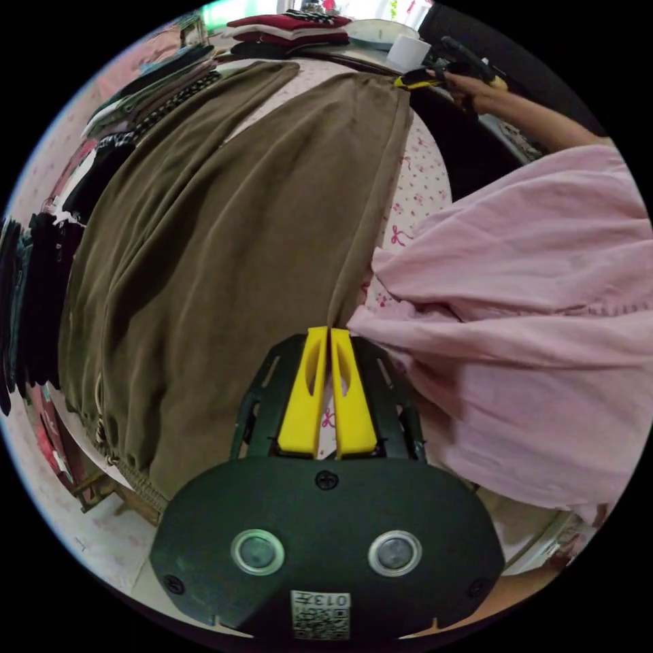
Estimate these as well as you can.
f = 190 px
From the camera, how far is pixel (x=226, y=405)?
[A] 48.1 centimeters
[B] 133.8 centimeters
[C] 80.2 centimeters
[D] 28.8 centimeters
D
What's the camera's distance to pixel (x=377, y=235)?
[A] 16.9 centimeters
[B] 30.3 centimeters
B
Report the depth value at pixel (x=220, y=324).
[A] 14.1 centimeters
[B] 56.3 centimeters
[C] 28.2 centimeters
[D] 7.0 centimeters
C
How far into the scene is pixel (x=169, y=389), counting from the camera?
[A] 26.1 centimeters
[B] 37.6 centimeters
A
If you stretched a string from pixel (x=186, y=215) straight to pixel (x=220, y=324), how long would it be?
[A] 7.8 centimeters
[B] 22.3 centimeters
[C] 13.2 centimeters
B
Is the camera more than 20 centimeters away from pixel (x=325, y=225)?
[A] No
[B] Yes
B
